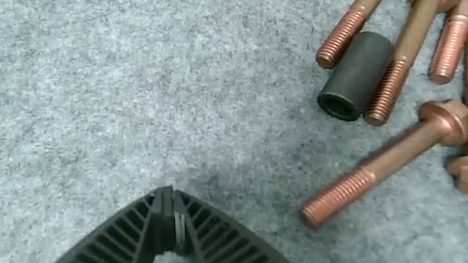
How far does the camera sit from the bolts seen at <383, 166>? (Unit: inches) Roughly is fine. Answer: Looks like 6 in.
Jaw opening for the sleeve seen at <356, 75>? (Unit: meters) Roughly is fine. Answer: Somewhere near 0.02 m.
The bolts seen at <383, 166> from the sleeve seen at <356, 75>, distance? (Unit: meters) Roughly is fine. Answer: Approximately 0.04 m.
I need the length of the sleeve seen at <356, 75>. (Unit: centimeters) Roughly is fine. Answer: Roughly 4 cm at its longest.
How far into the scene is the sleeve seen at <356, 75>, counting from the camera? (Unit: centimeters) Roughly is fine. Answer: Somewhere near 16 cm.
